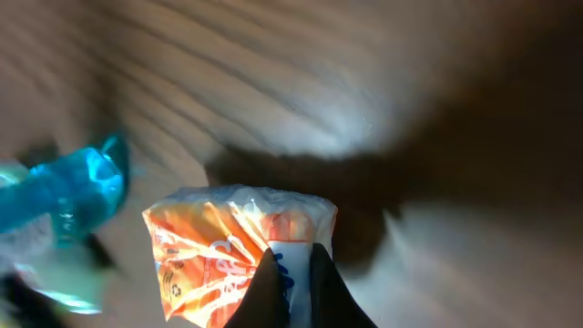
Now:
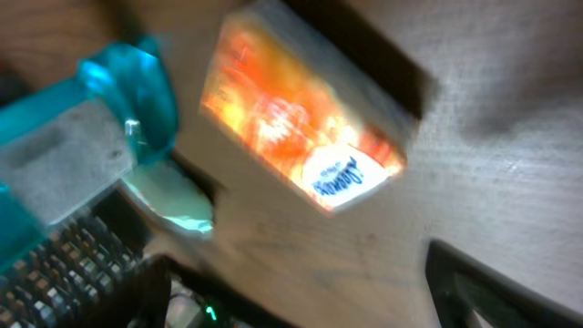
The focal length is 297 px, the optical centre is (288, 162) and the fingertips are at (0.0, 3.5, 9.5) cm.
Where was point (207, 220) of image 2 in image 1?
[95, 303]
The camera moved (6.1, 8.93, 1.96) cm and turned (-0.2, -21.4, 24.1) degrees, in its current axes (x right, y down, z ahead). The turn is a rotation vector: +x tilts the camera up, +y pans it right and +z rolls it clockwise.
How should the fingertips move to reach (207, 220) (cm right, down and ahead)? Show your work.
In image 1: (95, 303)
Lens distortion: small
Corrected for the turn = (95, 303) rotated by (0.2, 21.4, -24.1) degrees = (286, 323)
Parallax in y = 323 - 220 = 103 px
Pixels from centre = 323 - 162 = 161 px
Depth = (focal length * move down - pixels from centre * move ahead) / parallax = (297 * 8.93 - 161 * 1.96) / 103 = (2652.21 - 315.56) / 103 = 2336.65 / 103 = 22.7 cm
Right of the camera = (x - centre x) * depth / focal length = (207 - 288) * 22.7 / 297 = -6.2 cm
Down from the camera = (y - centre y) * depth / focal length = (220 - 162) * 22.7 / 297 = 4.4 cm
From the fingertips = (right, down, depth) - fingertips = (-6.2, 4.4, 22.7) - (0.0, 3.5, 9.5) = (-6.2, 0.9, 13.2) cm
If I closed now, would that point be between the fingertips? no
